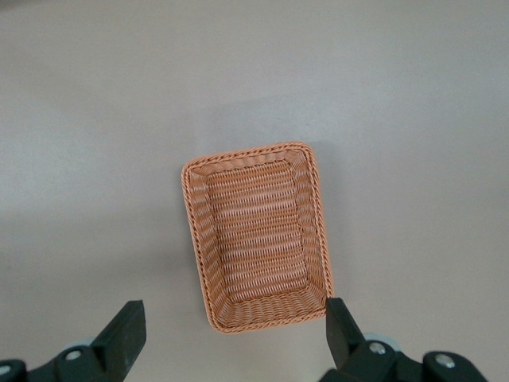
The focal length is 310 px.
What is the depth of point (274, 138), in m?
0.61
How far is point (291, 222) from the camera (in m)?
0.62
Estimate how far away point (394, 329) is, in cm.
65.2
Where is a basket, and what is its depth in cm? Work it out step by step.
Location: (253, 204)
Endpoints: (245, 150), (275, 325)
Apparent span = sqrt((275 - 245)^2 + (325 - 150)^2) = 178 px
Real span: about 33.8 cm
Depth = focal length * real span / apparent span = 310 * 33.8 / 178 = 58.9 cm
